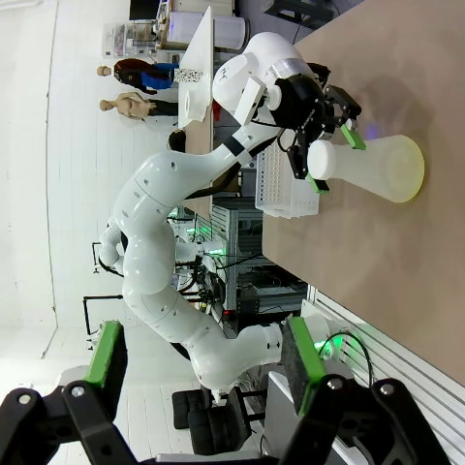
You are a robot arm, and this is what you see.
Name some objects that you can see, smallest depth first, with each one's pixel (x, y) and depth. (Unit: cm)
white cylindrical container: [359, 176]; 42.5 cm
white plastic basket: [278, 193]; 90.7 cm
black office chair: [215, 430]; 244.7 cm
black office chair: [184, 402]; 310.1 cm
white cylindrical container: [230, 32]; 341.5 cm
mannequin: [147, 77]; 396.2 cm
mannequin: [132, 105]; 439.4 cm

